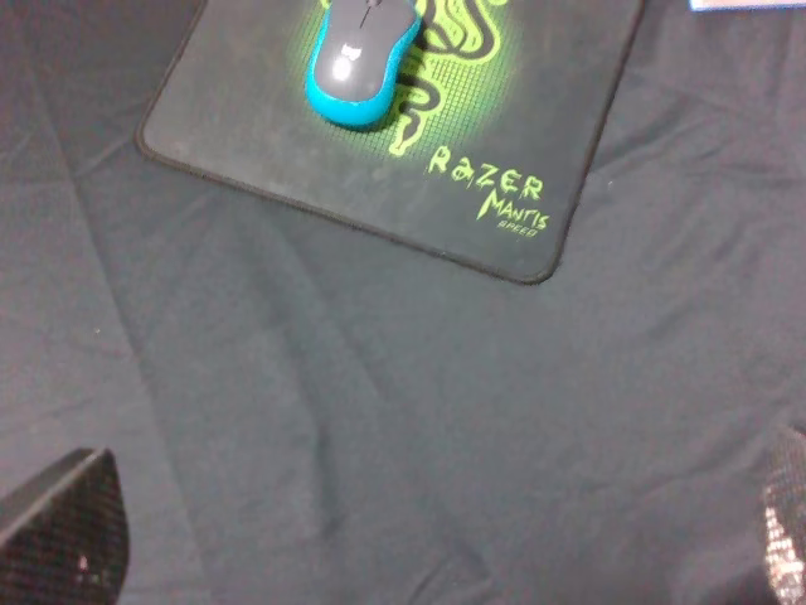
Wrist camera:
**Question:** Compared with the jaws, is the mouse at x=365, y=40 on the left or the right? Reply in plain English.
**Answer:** The side of the gripper that the mouse at x=365, y=40 is on is the left.

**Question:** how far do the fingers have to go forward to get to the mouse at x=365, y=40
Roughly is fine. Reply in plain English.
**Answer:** To be level with the mouse at x=365, y=40, the gripper must still advance 37cm.

